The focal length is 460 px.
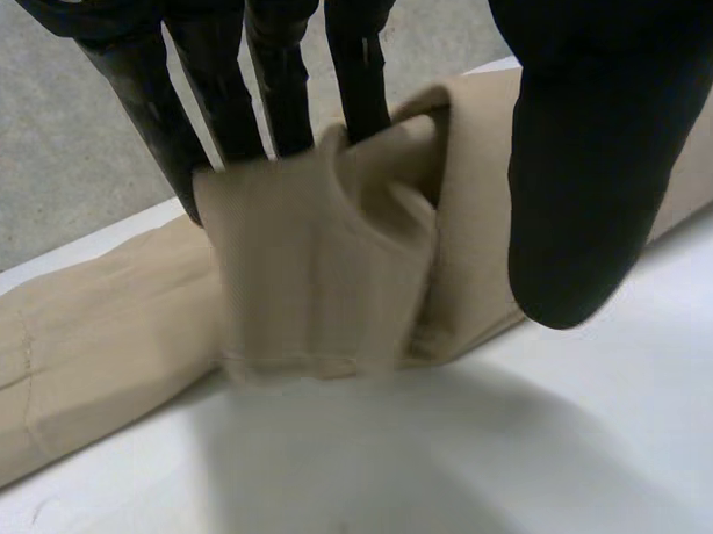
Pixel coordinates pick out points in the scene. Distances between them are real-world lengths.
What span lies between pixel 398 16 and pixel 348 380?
0.681 m

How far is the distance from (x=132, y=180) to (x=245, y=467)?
0.489 meters

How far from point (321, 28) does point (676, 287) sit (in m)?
0.601

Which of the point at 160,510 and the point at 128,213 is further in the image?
the point at 128,213

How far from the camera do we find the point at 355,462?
237mm

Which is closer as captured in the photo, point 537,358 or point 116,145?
point 537,358

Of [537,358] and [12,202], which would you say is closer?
[537,358]

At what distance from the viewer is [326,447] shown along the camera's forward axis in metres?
0.246

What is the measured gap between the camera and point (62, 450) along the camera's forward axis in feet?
0.863

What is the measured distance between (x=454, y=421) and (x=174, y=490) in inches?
6.01

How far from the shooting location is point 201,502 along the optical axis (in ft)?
0.751

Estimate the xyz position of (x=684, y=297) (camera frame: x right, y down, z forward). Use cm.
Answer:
(21.5, 2.0, 29.5)

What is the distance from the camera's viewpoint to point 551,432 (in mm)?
234

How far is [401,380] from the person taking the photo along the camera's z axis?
27.8 centimetres

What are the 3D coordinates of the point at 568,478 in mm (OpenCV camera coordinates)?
(100, 100, 213)

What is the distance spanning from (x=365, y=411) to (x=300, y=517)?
6.7cm

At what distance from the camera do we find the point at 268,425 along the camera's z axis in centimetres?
26.3

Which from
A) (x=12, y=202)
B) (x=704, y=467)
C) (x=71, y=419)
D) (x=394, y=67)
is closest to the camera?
(x=704, y=467)

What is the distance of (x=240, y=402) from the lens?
0.915ft

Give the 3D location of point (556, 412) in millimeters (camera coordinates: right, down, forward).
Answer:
(108, 79, 243)

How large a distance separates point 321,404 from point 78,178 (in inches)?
19.28

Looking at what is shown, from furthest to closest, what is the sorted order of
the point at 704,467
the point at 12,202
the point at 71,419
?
the point at 12,202, the point at 71,419, the point at 704,467

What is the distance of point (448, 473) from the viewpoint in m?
0.225
